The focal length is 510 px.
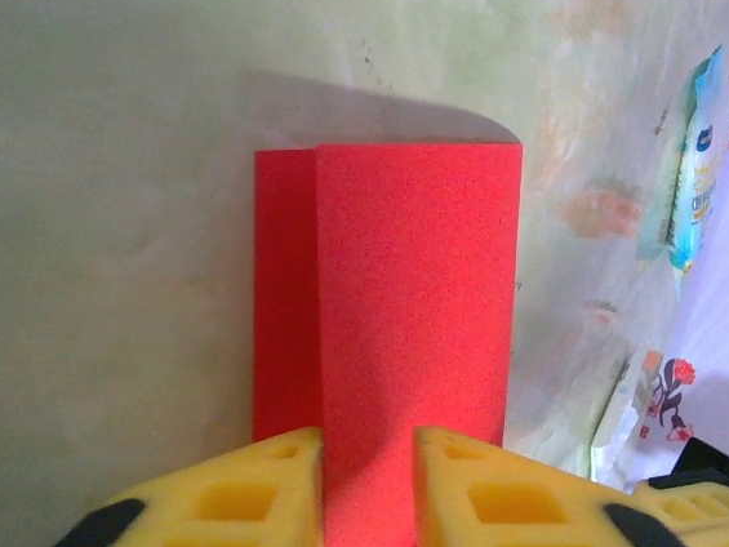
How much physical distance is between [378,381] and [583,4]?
0.143 m

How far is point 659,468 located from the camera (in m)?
0.645

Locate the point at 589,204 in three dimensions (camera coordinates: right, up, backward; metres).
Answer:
(0.098, 0.030, -0.219)

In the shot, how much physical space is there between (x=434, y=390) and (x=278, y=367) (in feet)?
0.119

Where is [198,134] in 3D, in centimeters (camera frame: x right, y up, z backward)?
(-2.3, 1.9, -7.0)

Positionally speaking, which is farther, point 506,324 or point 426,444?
point 506,324

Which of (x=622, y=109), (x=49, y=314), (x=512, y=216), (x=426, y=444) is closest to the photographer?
(x=49, y=314)

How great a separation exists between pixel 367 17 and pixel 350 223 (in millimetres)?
39

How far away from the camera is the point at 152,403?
76 millimetres

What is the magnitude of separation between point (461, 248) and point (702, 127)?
33.0 centimetres

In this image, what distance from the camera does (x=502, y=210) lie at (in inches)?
4.64

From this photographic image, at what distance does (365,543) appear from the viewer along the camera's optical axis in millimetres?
97

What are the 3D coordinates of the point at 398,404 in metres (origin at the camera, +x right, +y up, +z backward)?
(0.006, -0.025, -0.098)

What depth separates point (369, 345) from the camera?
0.089 m

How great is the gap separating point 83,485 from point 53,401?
0.015m

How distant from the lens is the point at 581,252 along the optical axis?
0.227 m

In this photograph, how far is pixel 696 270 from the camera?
616 mm

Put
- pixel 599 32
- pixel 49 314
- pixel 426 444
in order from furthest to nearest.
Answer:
pixel 599 32 → pixel 426 444 → pixel 49 314

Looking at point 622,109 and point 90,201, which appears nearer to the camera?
point 90,201

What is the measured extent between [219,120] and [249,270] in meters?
0.024

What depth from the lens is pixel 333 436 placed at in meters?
0.085

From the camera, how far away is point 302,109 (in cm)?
8.3

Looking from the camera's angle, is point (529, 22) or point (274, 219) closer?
point (274, 219)
